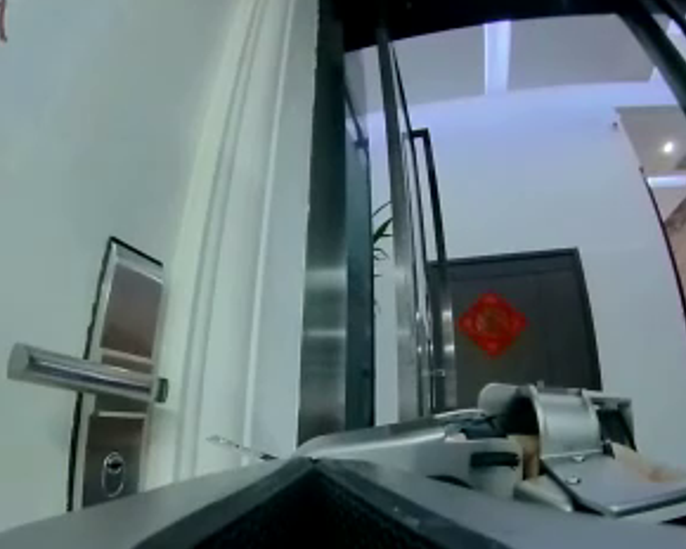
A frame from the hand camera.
the lock plate at (126, 313) camera depth (m) = 0.3
depth of point (329, 5) (m) = 1.1
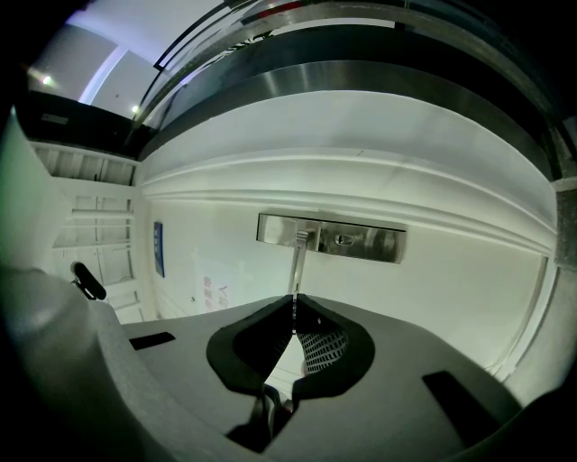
point (199, 282) camera depth (m) = 0.4
depth of the small dark keyhole at (343, 240) (m) = 0.3
